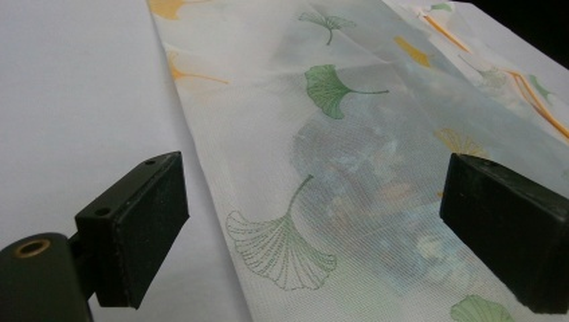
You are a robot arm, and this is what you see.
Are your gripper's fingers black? Yes, both of the fingers in view are black.
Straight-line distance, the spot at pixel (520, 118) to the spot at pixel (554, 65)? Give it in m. 0.333
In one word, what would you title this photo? Ginkgo
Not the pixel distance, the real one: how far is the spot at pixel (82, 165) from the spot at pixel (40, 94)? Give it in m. 0.057
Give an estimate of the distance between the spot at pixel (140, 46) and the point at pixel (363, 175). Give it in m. 0.179
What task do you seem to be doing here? Picking up a translucent bag
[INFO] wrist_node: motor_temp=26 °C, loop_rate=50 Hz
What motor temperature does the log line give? 26 °C
